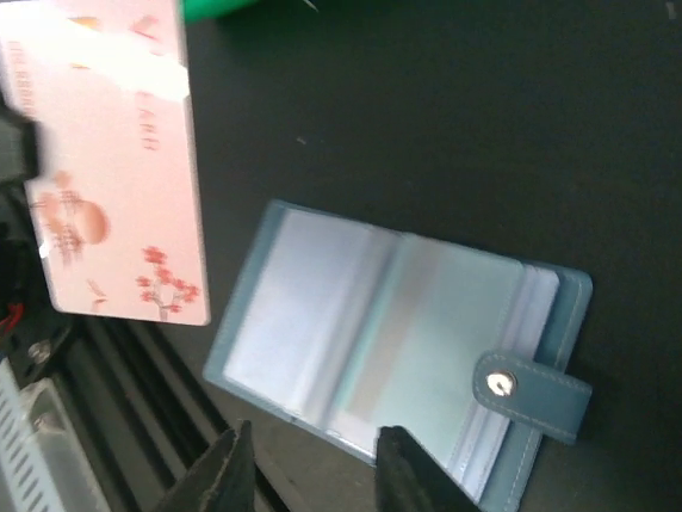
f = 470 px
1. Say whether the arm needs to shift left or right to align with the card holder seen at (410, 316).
right
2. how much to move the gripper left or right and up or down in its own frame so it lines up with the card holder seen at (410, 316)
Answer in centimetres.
right by 4.2 and down by 2.8
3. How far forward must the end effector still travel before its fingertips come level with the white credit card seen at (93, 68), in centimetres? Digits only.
5.4
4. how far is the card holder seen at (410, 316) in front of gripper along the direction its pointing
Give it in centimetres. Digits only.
10.6
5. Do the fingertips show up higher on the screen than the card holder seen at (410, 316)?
no
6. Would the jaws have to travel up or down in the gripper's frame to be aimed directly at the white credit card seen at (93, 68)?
up
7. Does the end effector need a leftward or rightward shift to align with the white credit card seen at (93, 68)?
left
